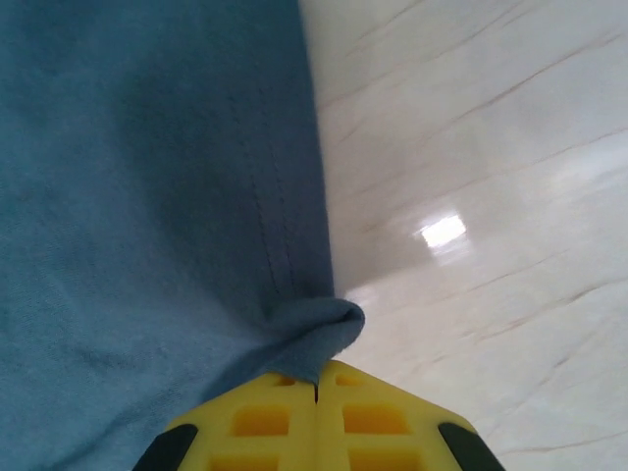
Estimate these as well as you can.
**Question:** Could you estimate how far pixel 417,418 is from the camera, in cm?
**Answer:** approx. 6.4 cm

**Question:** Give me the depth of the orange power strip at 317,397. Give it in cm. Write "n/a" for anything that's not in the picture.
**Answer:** n/a

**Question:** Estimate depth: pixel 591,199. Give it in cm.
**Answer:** approx. 9.9 cm

